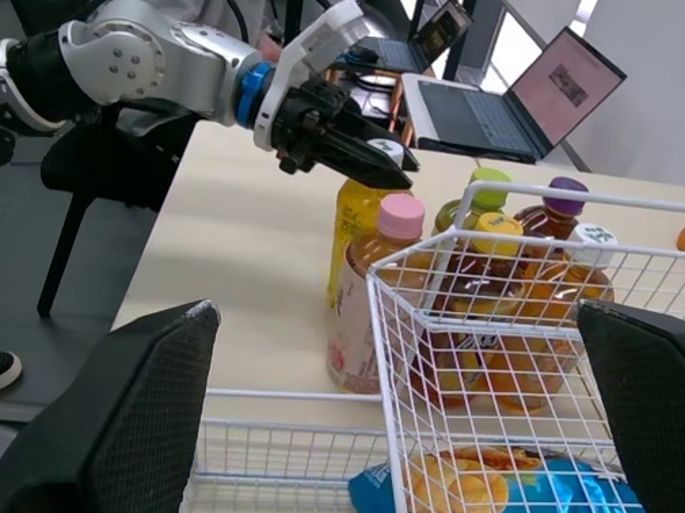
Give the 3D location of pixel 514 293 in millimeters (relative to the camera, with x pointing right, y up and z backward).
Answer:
(110, -24, -332)

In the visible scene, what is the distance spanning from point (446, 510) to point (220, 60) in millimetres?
311

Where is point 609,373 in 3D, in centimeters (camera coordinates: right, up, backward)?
(4.6, -2.0, -8.9)

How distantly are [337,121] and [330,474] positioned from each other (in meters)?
0.241

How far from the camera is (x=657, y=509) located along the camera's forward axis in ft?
0.243

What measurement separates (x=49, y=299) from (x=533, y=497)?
4.376 ft

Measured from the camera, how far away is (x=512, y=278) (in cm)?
31.6

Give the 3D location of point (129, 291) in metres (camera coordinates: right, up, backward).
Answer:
(-0.181, -0.030, -0.457)

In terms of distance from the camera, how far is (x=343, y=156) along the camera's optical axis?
1.203ft

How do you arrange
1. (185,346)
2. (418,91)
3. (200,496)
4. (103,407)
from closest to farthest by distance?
(103,407), (185,346), (200,496), (418,91)

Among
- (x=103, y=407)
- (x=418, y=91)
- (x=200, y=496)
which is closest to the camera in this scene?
(x=103, y=407)

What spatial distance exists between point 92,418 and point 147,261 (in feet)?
1.499

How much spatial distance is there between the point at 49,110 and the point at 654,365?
40.9cm

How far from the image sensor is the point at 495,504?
250mm

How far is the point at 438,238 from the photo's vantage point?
22.4 centimetres

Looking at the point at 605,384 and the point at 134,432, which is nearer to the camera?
the point at 134,432

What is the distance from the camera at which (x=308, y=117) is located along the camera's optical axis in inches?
14.23

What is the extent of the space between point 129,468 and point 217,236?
47.7 cm

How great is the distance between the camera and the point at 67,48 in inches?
13.87

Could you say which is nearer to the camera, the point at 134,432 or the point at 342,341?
the point at 134,432

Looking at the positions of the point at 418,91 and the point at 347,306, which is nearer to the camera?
the point at 347,306

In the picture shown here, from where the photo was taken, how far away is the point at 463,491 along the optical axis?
0.266 metres

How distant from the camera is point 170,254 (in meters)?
0.502
